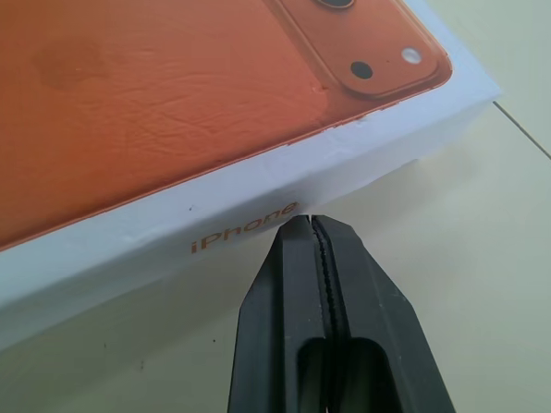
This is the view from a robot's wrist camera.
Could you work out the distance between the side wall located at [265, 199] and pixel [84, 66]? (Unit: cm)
5.6 cm
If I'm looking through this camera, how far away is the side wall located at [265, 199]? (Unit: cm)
8.5 cm
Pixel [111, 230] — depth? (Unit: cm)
7.4 cm
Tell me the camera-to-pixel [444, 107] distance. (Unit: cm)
10.4 cm
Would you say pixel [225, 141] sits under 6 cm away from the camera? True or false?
False
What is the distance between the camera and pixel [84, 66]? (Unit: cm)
9.0 cm
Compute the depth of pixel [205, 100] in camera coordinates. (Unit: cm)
9.1 cm
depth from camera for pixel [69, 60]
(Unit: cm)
9.0 cm
